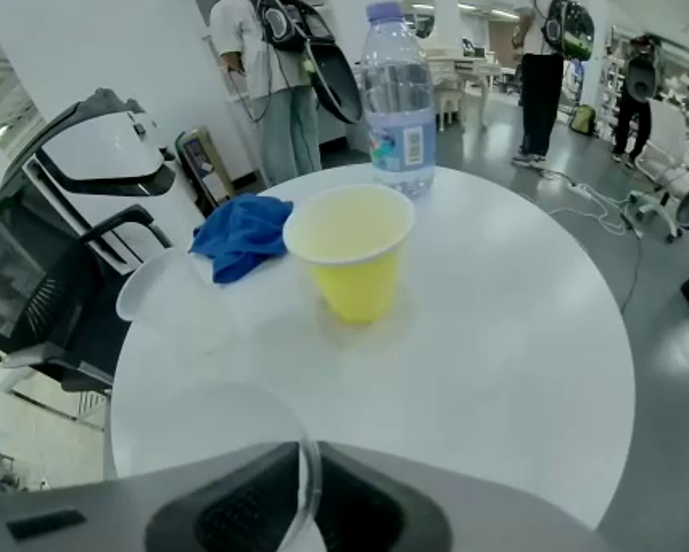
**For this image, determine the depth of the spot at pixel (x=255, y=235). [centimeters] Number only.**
22.9

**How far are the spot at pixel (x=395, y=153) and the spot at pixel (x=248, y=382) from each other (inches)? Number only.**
9.7

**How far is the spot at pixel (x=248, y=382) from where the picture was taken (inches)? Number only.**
6.1

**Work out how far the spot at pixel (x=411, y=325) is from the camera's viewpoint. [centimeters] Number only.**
17.0

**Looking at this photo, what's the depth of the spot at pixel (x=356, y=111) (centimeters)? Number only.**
149.8

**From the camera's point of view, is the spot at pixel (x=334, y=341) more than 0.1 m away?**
Yes

